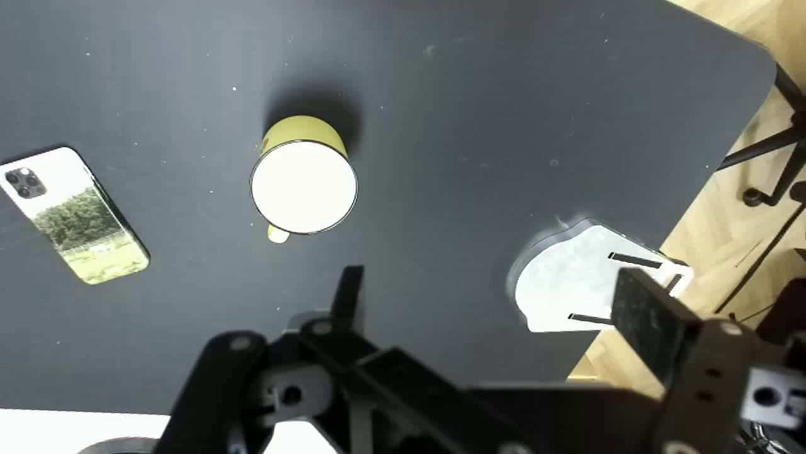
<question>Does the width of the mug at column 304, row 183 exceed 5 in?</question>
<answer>no</answer>
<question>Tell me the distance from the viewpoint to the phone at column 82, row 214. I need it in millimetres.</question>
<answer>about 471 mm</answer>
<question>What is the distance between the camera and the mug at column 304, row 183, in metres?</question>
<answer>about 0.413 m</answer>
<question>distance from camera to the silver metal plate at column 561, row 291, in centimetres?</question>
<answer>about 64.7 cm</answer>
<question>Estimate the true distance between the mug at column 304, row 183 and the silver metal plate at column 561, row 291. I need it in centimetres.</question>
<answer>about 40.8 cm</answer>
